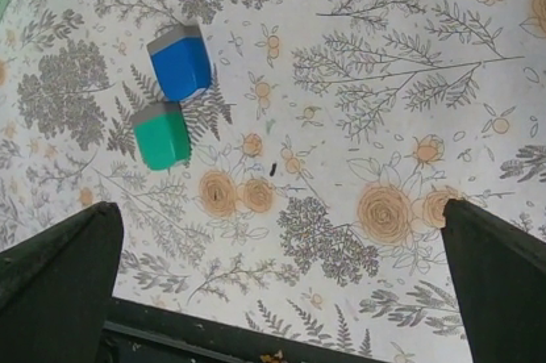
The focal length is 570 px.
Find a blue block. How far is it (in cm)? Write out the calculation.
Position in the image: (179, 58)
Opposite edges: (171, 31), (191, 95)
Span in the image = √((191 - 171)² + (95 - 31)²) = 67 px
Actual span ≈ 5.2 cm
Depth = focal length · actual span / span in the image = 570 · 5.2 / 67 = 44.2 cm
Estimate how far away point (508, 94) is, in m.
0.330
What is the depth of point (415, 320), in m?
0.385
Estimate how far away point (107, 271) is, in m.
0.138
